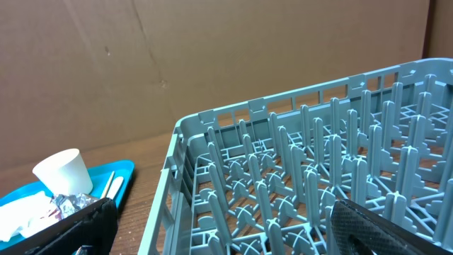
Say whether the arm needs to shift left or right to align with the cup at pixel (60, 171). Left
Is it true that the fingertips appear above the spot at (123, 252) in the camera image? Yes
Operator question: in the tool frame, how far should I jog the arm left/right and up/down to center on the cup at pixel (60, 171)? Left by 0.28 m, then down by 0.16 m
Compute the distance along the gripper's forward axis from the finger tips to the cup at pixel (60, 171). 0.25 m
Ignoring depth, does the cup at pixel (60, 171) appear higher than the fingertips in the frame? Yes
